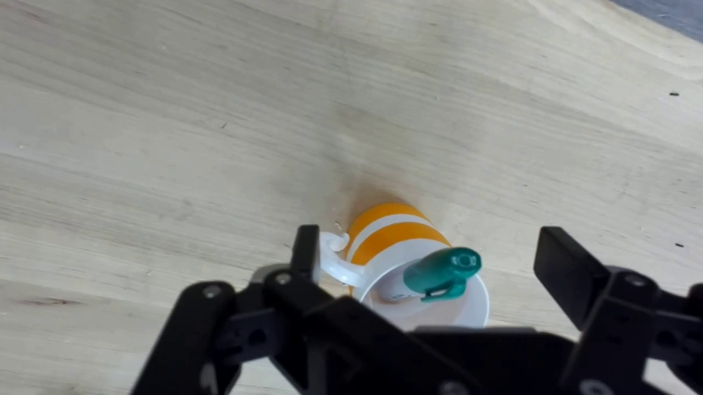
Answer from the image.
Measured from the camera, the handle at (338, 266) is 9 in away.
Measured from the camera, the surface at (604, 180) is 12 in away.
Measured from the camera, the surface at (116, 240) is 10 in away.
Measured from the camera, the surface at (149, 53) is 9 in away.
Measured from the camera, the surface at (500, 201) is 11 in away.
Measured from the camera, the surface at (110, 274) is 10 in away.
